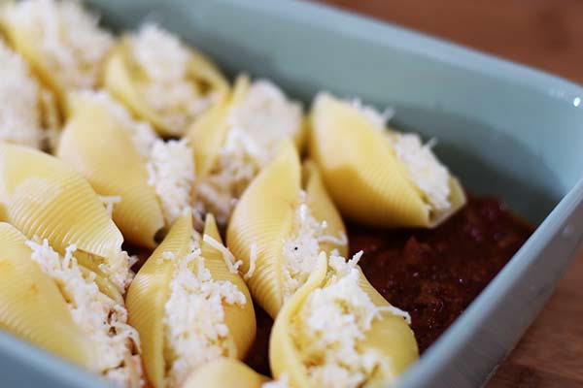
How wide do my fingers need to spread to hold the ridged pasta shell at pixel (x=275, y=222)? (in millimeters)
Around 38 mm.
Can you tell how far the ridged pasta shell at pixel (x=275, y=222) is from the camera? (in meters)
Around 0.419 m.
